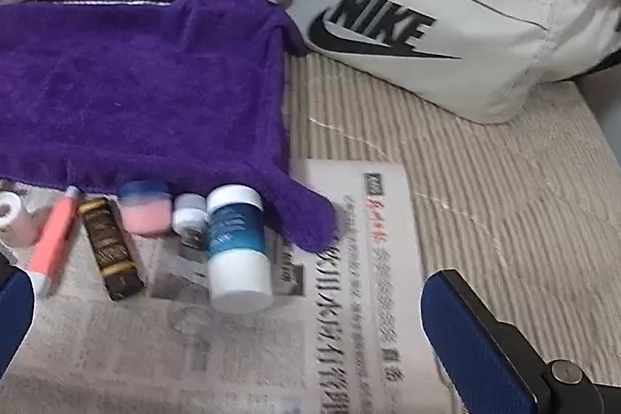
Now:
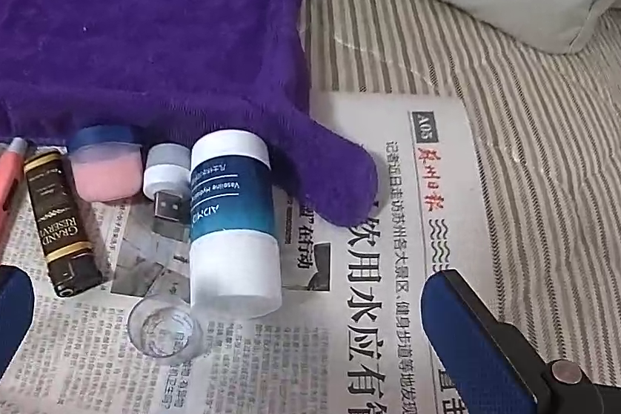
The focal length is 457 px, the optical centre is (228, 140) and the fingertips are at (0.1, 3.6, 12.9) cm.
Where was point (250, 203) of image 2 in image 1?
[250, 234]
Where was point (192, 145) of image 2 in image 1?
[207, 195]
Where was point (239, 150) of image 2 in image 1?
[242, 199]
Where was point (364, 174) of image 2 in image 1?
[329, 217]
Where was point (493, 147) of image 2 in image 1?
[427, 198]
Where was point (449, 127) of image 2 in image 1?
[392, 184]
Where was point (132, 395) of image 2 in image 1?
[168, 365]
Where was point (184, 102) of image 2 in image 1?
[199, 165]
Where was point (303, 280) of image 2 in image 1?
[285, 289]
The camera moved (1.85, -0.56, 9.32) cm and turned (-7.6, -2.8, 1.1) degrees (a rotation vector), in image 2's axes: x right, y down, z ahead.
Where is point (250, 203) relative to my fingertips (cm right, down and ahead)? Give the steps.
Same point in image 1: (250, 234)
Lens distortion: small
Corrected for the turn = (250, 234) rotated by (7.6, 2.8, -1.1) degrees = (273, 172)
Shift in y = 172 − 203 = -31 px
Pixels from centre = 172 − 140 = 32 px
Depth = (focal length × move down − pixels from centre × move ahead) ÷ shift = (457 × (-0.56) − 32 × 9.32) ÷ (-31) = (-255.92 − 298.24) ÷ (-31) = -554.16 ÷ (-31) = 17.9 cm
Right of the camera = (x − centre x) × depth ÷ focal length = (250 − 228) × 17.9 ÷ 457 = 0.9 cm
Down from the camera = (y − centre y) × depth ÷ focal length = (203 − 140) × 17.9 ÷ 457 = 2.5 cm
From the fingertips = (right, down, depth) − fingertips = (0.9, 2.5, 17.9) − (0.1, 3.6, 12.9) = (0.8, -1.1, 5.0) cm
Between the fingers? no
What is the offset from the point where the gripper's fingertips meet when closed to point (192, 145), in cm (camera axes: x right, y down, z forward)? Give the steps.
Same point in image 1: (207, 195)
Lens distortion: small
Corrected for the turn = (207, 195) rotated by (7.6, 2.8, -1.1) degrees = (230, 134)
Shift in x = 230 − 192 = 38 px
Pixels from centre = 230 − 228 = 2 px
Depth = (focal length × move right − pixels from centre × move ahead) ÷ shift = (457 × 1.85 − 2 × 9.32) ÷ 38 = (845.45 − 18.64) ÷ 38 = 826.81 ÷ 38 = 21.8 cm
Right of the camera = (x − centre x) × depth ÷ focal length = (192 − 228) × 21.8 ÷ 457 = -1.7 cm
Down from the camera = (y − centre y) × depth ÷ focal length = (145 − 140) × 21.8 ÷ 457 = 0.2 cm
From the fingertips = (right, down, depth) − fingertips = (-1.7, 0.2, 21.8) − (0.1, 3.6, 12.9) = (-1.8, -3.4, 8.9) cm
Between the fingers? no
